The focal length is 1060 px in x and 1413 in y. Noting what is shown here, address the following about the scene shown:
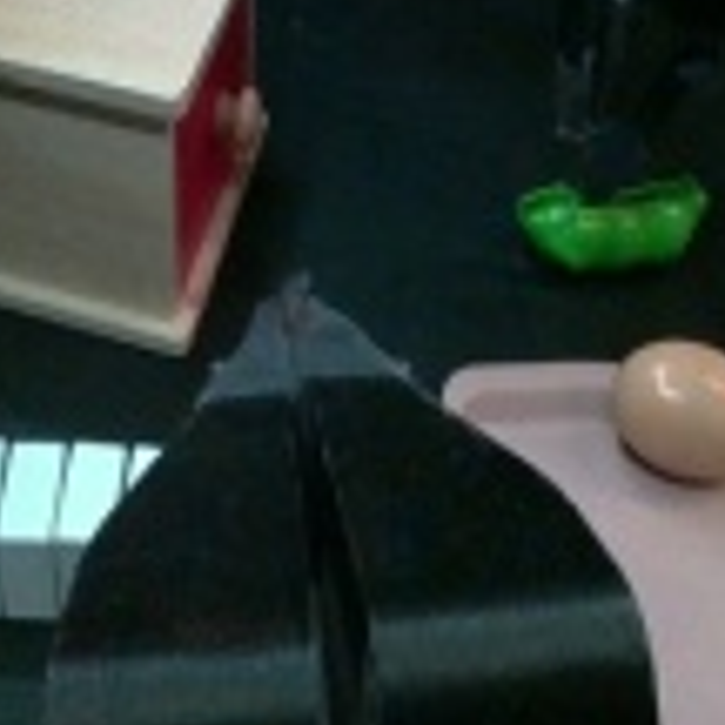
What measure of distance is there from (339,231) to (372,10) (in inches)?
6.28

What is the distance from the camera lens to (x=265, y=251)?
0.508 meters

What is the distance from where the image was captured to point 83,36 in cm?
42.6

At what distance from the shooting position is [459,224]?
532 mm

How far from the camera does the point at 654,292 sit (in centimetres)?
51.5

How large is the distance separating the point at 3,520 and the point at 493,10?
0.399 metres

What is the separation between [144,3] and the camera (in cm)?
44.5

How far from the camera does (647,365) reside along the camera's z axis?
0.444 m

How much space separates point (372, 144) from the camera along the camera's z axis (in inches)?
22.11

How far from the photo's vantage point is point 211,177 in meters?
0.479

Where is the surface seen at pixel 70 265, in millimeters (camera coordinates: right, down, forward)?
(-129, -32, 455)

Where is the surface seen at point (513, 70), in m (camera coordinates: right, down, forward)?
(0.087, -0.128, 0.610)

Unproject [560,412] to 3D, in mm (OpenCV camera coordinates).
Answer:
(84, 15, 464)

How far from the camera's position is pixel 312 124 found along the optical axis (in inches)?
22.34
